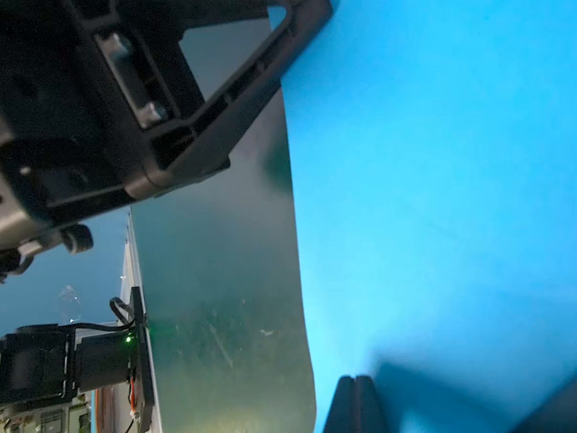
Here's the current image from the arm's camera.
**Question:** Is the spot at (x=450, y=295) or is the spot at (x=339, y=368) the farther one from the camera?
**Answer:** The spot at (x=339, y=368) is the farther one.

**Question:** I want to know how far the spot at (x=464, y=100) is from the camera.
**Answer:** I'd estimate 6.8 centimeters.

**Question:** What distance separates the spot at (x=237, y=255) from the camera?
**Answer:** The camera is 19.3 centimeters from the spot at (x=237, y=255).

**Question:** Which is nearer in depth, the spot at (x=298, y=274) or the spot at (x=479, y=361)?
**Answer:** The nearer one is the spot at (x=479, y=361).

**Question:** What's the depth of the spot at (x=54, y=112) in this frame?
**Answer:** It's roughly 9.1 centimeters from the lens.

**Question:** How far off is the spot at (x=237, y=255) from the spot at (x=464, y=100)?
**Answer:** Approximately 14.9 centimeters.

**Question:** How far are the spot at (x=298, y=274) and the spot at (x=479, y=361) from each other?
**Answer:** approx 7.7 centimeters

